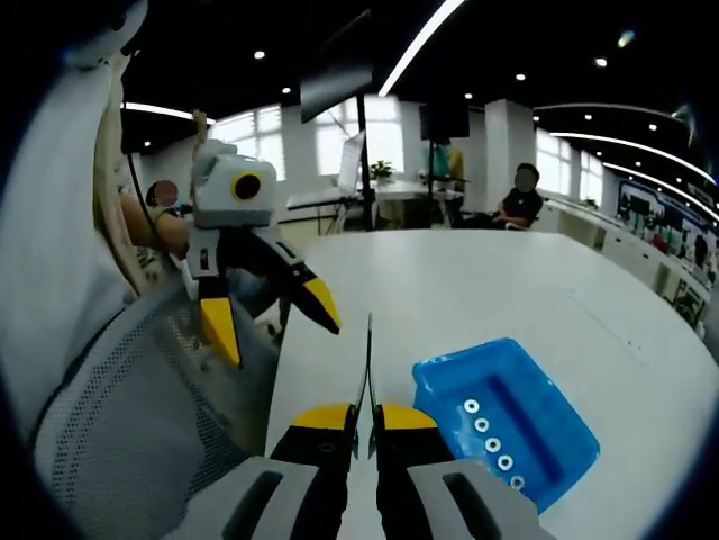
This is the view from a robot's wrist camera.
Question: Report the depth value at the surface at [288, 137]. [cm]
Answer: 333.0

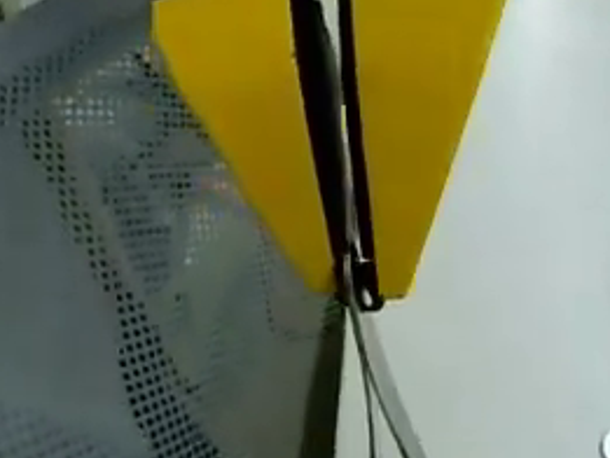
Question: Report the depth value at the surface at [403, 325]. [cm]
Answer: 19.6

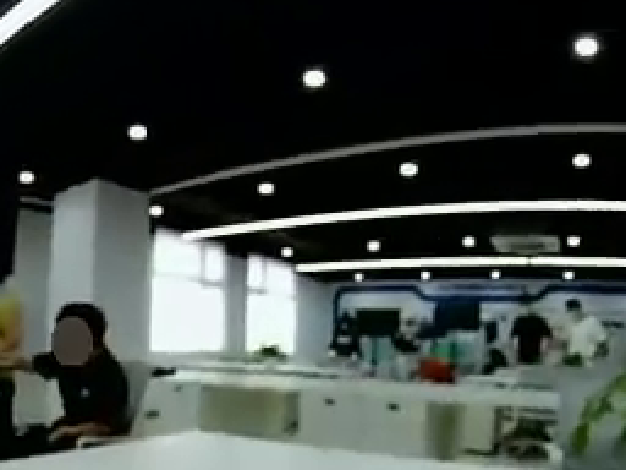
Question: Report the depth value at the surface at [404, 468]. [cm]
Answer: 97.5

